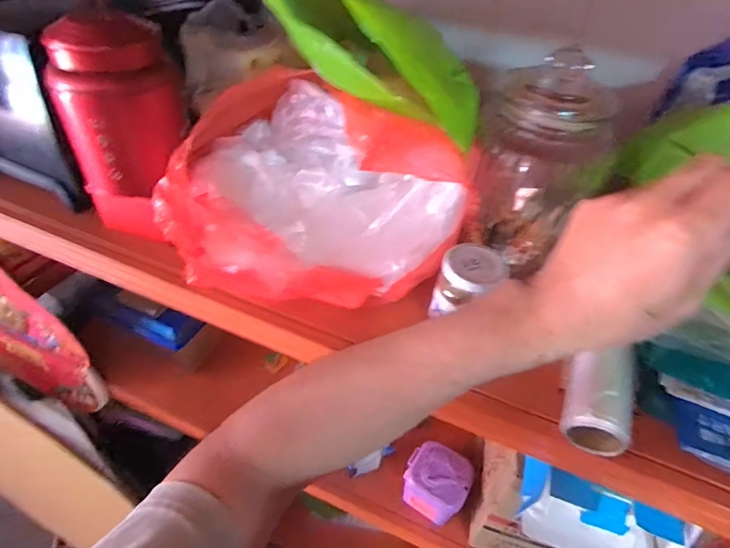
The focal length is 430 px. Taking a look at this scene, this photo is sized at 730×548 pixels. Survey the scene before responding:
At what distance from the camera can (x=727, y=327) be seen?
0.32 metres

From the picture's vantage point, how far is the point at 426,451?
63.2cm

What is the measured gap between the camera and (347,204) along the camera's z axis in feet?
1.55

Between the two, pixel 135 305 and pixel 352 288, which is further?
pixel 135 305

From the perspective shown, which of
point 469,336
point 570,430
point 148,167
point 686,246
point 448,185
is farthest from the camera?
point 148,167

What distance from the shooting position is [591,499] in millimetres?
401

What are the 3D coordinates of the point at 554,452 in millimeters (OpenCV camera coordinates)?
(179, 168, 407)

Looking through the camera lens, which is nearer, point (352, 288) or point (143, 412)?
point (352, 288)

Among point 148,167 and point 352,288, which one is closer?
point 352,288

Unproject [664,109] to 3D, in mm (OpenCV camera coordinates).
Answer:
(365, -200, 523)

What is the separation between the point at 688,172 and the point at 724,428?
0.24 meters

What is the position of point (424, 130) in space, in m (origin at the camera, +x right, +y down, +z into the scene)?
(0.050, -0.120, 0.360)

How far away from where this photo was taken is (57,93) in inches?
16.10

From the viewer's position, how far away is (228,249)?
0.42 meters

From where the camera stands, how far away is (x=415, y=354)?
0.29m

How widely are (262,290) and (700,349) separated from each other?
0.37m

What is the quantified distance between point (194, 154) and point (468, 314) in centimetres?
32.1

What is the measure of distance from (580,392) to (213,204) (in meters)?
0.39

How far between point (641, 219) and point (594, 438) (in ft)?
0.63

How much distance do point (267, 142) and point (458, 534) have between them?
0.70 metres

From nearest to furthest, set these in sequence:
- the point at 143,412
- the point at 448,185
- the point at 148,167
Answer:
1. the point at 448,185
2. the point at 148,167
3. the point at 143,412

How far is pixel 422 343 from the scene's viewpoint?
29.3cm

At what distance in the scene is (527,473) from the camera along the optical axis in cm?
44.4
